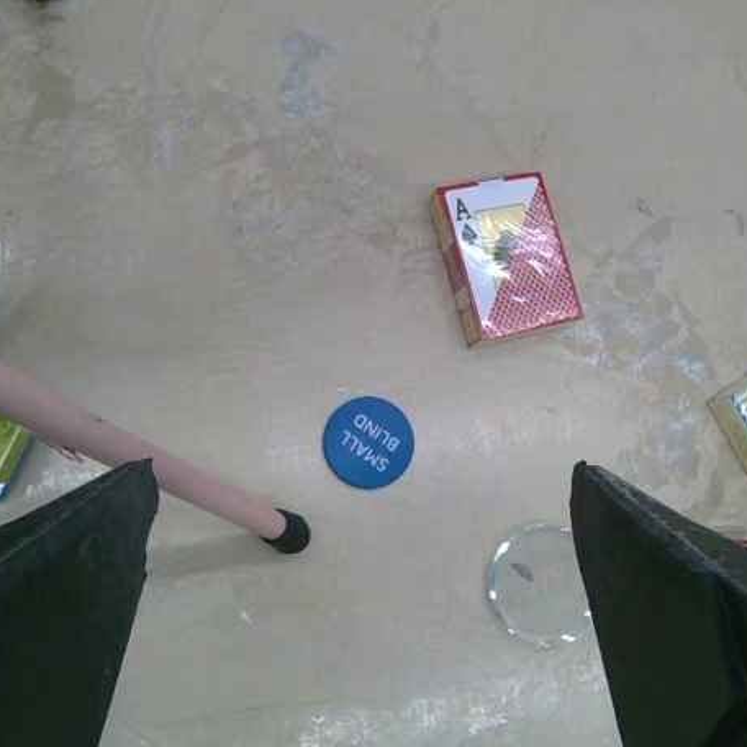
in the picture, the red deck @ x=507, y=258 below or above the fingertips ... above
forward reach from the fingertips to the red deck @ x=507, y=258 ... 8.8 inches
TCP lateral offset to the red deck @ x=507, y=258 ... 2.7 inches to the right
